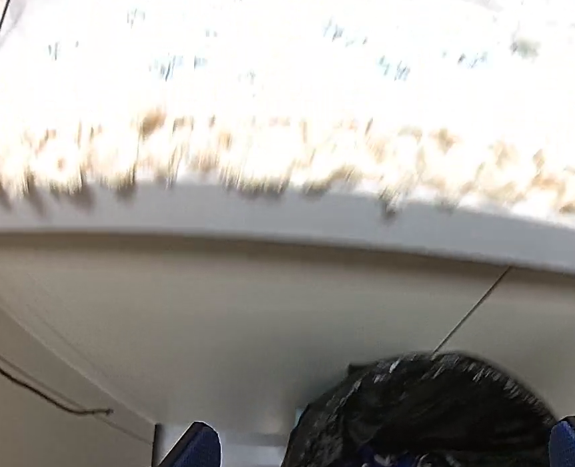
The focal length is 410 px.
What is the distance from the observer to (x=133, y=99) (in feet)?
0.629

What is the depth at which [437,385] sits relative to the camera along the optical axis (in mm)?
339

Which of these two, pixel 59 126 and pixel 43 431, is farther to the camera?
pixel 43 431

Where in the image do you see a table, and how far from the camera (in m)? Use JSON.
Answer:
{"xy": [321, 217], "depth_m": 0.182}

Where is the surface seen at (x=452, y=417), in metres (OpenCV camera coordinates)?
(0.171, 0.193, 0.376)

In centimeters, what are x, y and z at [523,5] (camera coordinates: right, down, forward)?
(23.0, -26.7, 34.6)

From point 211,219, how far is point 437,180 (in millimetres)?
102

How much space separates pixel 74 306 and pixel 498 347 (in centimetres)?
38.2

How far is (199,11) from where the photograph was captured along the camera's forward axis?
0.264 m

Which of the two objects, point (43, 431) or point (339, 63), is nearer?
point (339, 63)

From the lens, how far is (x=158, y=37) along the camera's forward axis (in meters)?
0.239

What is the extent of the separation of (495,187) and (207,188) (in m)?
0.124

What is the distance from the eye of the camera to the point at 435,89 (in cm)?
20.2

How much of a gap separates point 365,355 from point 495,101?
252 millimetres

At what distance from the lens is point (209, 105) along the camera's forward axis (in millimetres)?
185

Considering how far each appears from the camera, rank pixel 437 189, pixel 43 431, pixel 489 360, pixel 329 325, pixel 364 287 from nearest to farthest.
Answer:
pixel 437 189
pixel 364 287
pixel 329 325
pixel 489 360
pixel 43 431

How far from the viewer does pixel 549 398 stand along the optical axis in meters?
0.457

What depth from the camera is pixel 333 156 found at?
0.167m
